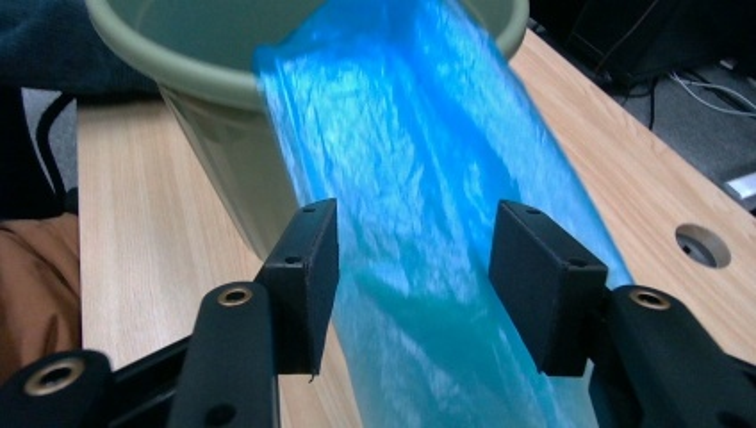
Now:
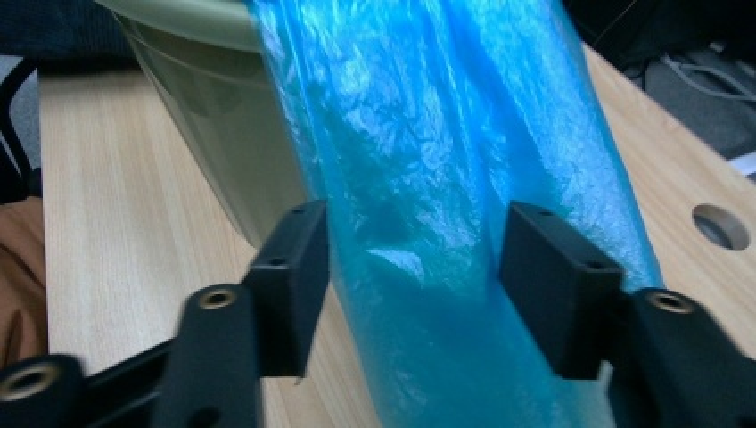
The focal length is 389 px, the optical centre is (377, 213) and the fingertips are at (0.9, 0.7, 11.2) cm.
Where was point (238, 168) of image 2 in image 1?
[248, 193]
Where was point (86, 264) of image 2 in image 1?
[115, 275]
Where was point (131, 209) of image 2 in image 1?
[154, 226]
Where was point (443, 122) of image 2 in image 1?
[415, 155]
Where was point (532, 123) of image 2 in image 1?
[501, 153]
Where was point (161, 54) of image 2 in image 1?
[188, 106]
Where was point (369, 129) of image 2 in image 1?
[352, 162]
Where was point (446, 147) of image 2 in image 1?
[419, 174]
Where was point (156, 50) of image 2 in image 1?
[184, 103]
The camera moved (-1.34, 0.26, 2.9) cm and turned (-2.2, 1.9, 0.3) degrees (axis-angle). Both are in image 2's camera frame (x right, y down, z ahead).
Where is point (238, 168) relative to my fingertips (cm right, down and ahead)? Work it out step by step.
Same point in image 1: (248, 193)
Lens distortion: small, but the point shifts too little to triangulate reliably
Estimated depth ~ 18.4 cm
Right of the camera = (x - centre x) * depth / focal length = (238 - 377) * 18.4 / 389 = -6.6 cm
Down from the camera = (y - centre y) * depth / focal length = (168 - 213) * 18.4 / 389 = -2.1 cm
Offset = (right, down, depth) - fingertips = (-6.6, -2.1, 18.4) - (0.9, 0.7, 11.2) = (-7.5, -2.8, 7.2) cm
Between the fingers? no
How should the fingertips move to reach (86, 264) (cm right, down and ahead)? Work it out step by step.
Same point in image 1: (115, 275)
Lens distortion: small, but the point shifts too little to triangulate reliably
Estimated depth ~ 26.1 cm
Right of the camera ~ -19.7 cm
Down from the camera ~ 3.5 cm
Offset = (right, down, depth) - fingertips = (-19.7, 3.5, 26.1) - (0.9, 0.7, 11.2) = (-20.6, 2.8, 14.9) cm
Between the fingers? no
